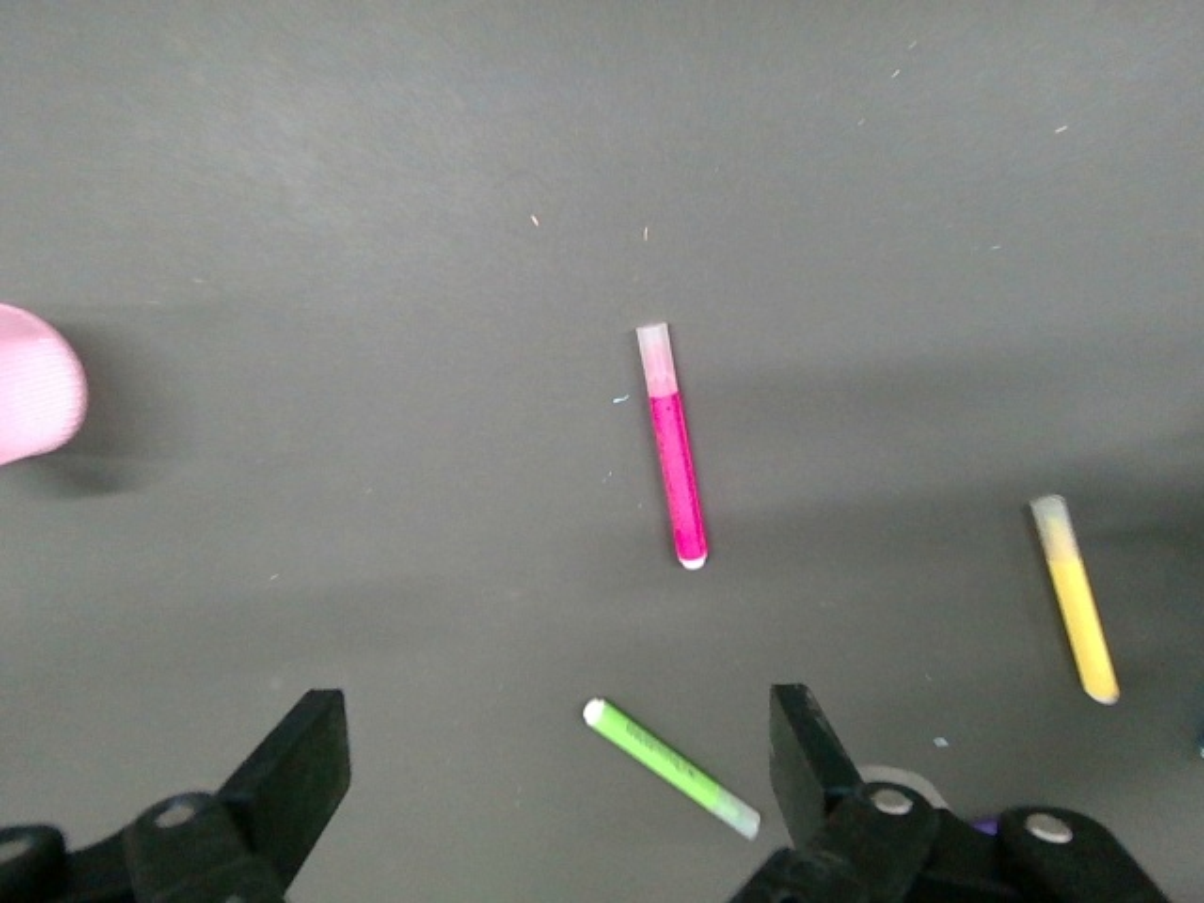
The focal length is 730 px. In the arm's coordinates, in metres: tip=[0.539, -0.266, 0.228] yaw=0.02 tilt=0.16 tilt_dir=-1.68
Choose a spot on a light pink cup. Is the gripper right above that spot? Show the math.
Light pink cup: at (44, 386)
Where the gripper would land: (597, 467)
Offset right in the picture ≈ -0.277 m
Offset up in the picture ≈ 0.051 m
Picture right, in the arm's axes = (cos(yaw), sin(yaw)) = (cos(0.02), sin(0.02)) = (1.000, 0.020)
Picture up, in the arm's axes = (-sin(yaw), cos(yaw)) = (-0.020, 1.000)
Move = offset right * picture right + offset up * picture up = -0.277 * (1.000, 0.020) + 0.051 * (-0.020, 1.000) = (-0.278, 0.045) m
Goal = tip + move = (0.539, -0.266) + (-0.278, 0.045) = (0.261, -0.221) m
Distance to move = sqrt((-0.278)^2 + 0.045^2) = 0.282 m
Lined up (within 0.02 m)? 0.282 >= 0.02, so no
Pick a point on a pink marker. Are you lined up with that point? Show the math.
Pink marker: at (653, 337)
Where the gripper would land: (597, 467)
Offset right in the picture ≈ 0.029 m
Offset up in the picture ≈ 0.068 m
Picture right, in the arm's axes = (cos(yaw), sin(yaw)) = (cos(0.02), sin(0.02)) = (1.000, 0.020)
Picture up, in the arm's axes = (-sin(yaw), cos(yaw)) = (-0.020, 1.000)
Move = offset right * picture right + offset up * picture up = 0.029 * (1.000, 0.020) + 0.068 * (-0.020, 1.000) = (0.028, 0.069) m
Goal = tip + move = (0.539, -0.266) + (0.028, 0.069) = (0.567, -0.197) m
Distance to move = sqrt(0.028^2 + 0.069^2) = 0.074 m
Lined up (within 0.02 m)? 0.074 >= 0.02, so no
